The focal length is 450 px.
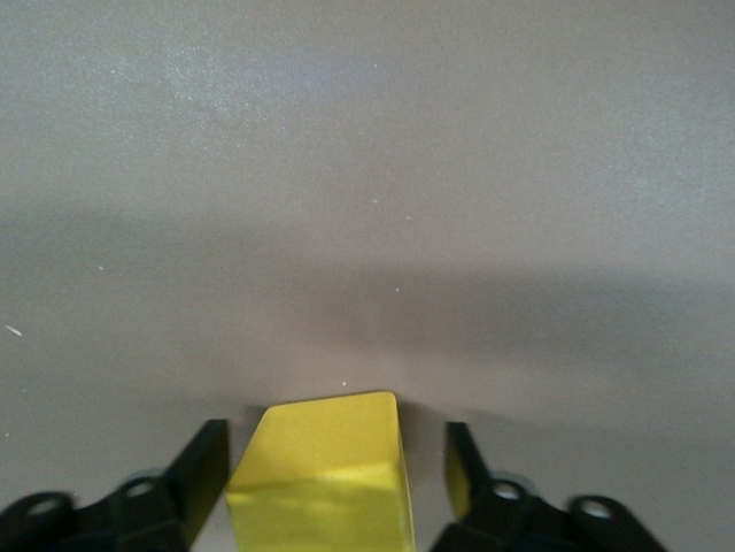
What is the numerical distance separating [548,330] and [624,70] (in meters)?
0.09

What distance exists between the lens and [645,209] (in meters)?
0.15

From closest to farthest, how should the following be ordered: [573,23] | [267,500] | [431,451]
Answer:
[267,500] < [573,23] < [431,451]

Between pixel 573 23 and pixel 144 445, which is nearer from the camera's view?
pixel 573 23

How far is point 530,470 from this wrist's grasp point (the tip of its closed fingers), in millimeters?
73

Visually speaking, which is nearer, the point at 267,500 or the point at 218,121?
the point at 267,500

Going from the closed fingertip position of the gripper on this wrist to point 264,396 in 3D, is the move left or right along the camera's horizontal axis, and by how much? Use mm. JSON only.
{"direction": "left", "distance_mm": 28}

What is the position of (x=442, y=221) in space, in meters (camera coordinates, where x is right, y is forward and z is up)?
(0.025, 0.152, 0.019)

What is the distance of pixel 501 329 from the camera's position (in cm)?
15.8

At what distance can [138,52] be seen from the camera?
0.472 feet

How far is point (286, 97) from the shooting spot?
5.74 inches

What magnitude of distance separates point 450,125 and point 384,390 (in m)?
0.10

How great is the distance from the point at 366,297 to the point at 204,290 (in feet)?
0.19

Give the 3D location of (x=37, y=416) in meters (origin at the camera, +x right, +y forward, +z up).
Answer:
(-0.126, 0.166, -0.052)

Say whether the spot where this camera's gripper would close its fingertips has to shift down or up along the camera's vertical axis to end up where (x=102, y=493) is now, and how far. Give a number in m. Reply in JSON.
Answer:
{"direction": "down", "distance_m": 0.024}

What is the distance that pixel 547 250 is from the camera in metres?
0.15

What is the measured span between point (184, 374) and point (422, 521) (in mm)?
107

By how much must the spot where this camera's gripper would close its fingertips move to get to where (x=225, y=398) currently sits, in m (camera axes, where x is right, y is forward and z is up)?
(-0.043, 0.000, 0.015)

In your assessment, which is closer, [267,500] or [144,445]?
[267,500]

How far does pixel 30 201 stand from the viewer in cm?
15.2

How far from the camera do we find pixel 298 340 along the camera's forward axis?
0.524 ft

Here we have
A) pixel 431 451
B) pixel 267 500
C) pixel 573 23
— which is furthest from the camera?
pixel 431 451

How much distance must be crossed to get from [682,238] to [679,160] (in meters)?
0.03

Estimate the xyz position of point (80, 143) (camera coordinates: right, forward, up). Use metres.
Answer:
(-0.098, 0.149, 0.046)

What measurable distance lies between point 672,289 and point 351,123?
0.13 m

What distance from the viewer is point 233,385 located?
0.535ft

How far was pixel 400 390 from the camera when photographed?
163 mm
